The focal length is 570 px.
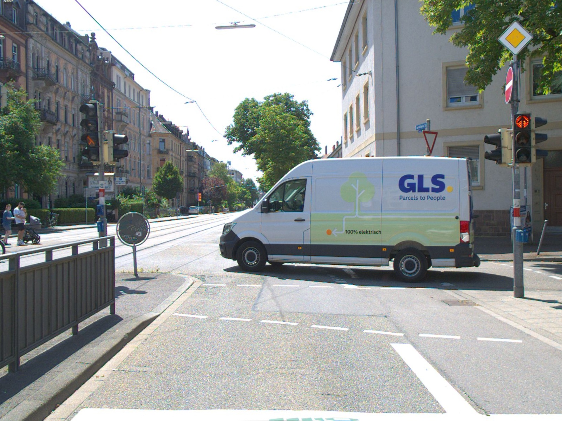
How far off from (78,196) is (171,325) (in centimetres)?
5563

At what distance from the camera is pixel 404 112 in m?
22.9

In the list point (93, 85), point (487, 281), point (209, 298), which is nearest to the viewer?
point (209, 298)

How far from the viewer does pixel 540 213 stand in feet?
70.2

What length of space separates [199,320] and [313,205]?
552cm

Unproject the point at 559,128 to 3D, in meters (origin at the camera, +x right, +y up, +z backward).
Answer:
(10.15, 2.86, -20.63)

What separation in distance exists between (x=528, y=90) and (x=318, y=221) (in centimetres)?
1277

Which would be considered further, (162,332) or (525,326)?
(525,326)

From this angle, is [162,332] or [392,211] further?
[392,211]

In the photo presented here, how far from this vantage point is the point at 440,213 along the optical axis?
38.3 feet

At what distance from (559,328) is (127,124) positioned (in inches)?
3041

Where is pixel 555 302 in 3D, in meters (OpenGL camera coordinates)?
(4.43, -1.41, -9.14)

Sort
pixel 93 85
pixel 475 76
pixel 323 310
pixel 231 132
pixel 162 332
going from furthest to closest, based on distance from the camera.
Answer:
pixel 93 85 → pixel 231 132 → pixel 475 76 → pixel 323 310 → pixel 162 332

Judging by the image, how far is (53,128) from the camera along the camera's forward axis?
53.2 meters

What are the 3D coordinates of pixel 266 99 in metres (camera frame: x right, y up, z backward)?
(-1.59, 11.84, -63.23)

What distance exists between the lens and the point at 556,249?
1723 centimetres

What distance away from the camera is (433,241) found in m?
11.7

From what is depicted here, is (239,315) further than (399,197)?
No

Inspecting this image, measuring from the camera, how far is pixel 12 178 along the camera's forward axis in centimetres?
3493

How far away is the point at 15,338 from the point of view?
4.70 metres

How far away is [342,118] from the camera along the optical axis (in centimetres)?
3493

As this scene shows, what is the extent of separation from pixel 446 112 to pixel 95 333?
1881 cm

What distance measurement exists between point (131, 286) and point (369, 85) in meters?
16.7
